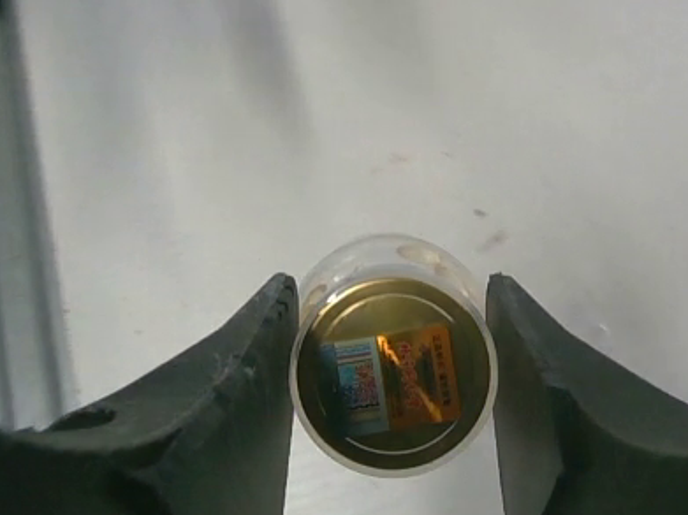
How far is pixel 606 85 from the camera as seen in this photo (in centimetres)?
33.6

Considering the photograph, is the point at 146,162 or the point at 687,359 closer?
the point at 687,359

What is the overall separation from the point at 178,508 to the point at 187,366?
0.031 m

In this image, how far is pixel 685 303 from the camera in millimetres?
303

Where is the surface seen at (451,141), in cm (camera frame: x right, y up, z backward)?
(5.6, 6.1, -35.2)

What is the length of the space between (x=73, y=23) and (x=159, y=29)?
0.064 meters

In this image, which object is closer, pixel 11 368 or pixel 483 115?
pixel 483 115

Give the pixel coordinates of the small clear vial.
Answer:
[393,371]

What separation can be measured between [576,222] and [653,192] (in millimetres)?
40

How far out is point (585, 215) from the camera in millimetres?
325

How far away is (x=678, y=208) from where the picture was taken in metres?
0.313

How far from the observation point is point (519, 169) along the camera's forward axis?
33.9cm

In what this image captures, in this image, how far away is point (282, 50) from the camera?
1.293 ft

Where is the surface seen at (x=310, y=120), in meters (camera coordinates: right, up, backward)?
(-0.018, 0.076, -0.378)

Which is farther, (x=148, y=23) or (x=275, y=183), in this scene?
(x=148, y=23)

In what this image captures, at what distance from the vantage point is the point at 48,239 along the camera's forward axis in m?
0.409

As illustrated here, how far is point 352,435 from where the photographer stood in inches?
5.16

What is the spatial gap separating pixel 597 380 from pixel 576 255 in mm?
248
